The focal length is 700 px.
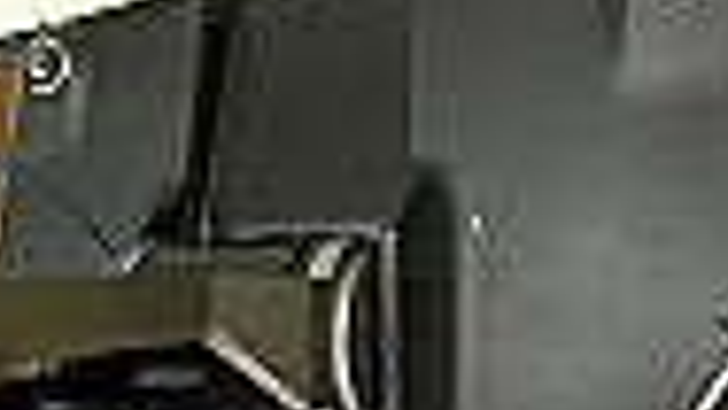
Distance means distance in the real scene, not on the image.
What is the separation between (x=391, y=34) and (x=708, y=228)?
267mm

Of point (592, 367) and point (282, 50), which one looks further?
point (282, 50)

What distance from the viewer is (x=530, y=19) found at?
474mm

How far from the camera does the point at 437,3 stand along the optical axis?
0.500 metres

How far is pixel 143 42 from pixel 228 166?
0.144m

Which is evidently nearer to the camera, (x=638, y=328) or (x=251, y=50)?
(x=638, y=328)

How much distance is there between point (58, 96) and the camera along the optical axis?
642mm

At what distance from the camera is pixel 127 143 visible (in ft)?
1.959

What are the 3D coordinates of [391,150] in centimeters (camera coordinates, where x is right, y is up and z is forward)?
(1.9, 4.0, 52.1)

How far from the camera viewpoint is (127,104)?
607mm

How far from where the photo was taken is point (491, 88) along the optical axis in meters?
0.475

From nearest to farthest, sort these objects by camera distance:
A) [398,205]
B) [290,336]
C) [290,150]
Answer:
[290,336], [398,205], [290,150]

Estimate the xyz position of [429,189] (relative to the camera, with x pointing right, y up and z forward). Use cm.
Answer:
(4.4, 1.0, 47.6)

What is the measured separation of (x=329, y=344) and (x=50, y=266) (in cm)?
33.6

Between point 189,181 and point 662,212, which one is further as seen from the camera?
point 189,181

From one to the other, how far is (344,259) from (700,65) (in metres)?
0.240

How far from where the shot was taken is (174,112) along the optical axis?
582 millimetres

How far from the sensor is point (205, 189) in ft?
1.889

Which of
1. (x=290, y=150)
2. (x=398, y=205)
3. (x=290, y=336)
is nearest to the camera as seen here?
(x=290, y=336)

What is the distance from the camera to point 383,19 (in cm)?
56.3

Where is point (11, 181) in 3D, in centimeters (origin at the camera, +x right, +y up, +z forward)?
(-32.6, 2.2, 62.6)

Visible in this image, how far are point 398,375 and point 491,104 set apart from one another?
0.617 feet

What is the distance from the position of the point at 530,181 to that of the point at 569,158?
27 mm
